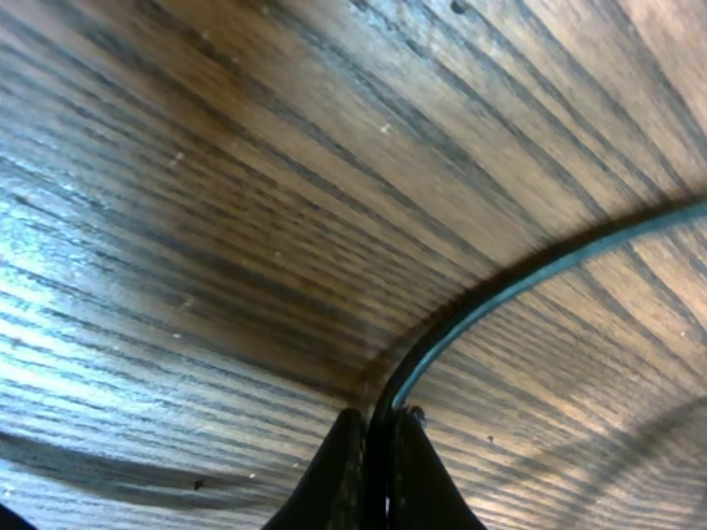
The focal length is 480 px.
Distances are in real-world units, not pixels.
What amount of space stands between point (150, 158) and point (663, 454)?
15.8 cm

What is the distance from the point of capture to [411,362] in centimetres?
9.3

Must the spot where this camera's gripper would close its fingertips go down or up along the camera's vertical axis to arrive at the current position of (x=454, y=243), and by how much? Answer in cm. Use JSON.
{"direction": "up", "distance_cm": 3.8}

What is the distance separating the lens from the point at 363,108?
6.8 cm

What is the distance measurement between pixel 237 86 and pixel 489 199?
0.043 meters

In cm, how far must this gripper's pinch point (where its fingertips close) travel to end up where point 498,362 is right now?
2.9

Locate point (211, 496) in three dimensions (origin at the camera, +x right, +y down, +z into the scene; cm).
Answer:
(-3.0, 4.9, 10.2)

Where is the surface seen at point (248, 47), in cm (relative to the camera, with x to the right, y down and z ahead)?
(-1.3, -2.7, 6.1)

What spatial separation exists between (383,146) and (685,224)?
0.220 feet

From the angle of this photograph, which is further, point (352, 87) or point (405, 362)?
point (405, 362)

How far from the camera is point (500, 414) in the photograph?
4.33 inches

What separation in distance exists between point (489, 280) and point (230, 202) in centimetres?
4.8

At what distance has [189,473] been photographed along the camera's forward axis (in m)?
0.097

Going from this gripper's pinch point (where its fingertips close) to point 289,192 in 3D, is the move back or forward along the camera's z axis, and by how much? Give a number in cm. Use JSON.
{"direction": "back", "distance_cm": 2.3}

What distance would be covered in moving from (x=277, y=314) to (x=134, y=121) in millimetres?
36

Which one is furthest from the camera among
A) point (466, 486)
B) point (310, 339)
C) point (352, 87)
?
point (466, 486)

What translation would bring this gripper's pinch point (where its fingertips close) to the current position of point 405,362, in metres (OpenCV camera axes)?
(0.005, -0.015, -0.002)

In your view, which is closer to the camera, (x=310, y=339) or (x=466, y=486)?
(x=310, y=339)

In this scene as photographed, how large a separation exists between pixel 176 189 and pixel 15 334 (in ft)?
0.111

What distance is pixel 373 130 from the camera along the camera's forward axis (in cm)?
7.0

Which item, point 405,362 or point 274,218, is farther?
point 405,362

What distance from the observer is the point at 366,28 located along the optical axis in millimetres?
63

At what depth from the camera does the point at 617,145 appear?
0.080m

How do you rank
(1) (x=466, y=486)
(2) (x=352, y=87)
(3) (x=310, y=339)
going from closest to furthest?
(2) (x=352, y=87), (3) (x=310, y=339), (1) (x=466, y=486)

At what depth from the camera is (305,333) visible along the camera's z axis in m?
0.086

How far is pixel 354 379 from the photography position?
0.094m

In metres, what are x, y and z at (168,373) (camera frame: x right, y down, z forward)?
(-0.031, 0.019, 0.084)
